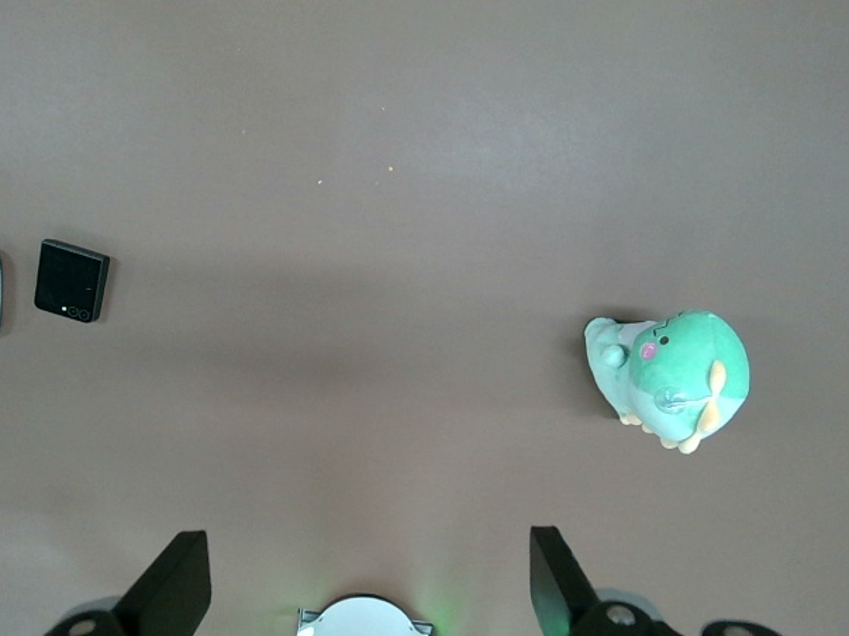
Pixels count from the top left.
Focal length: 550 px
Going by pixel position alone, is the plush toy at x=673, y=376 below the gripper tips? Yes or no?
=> no
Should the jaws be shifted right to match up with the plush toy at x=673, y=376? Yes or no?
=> yes
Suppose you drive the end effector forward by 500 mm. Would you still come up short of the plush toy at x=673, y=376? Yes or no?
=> no
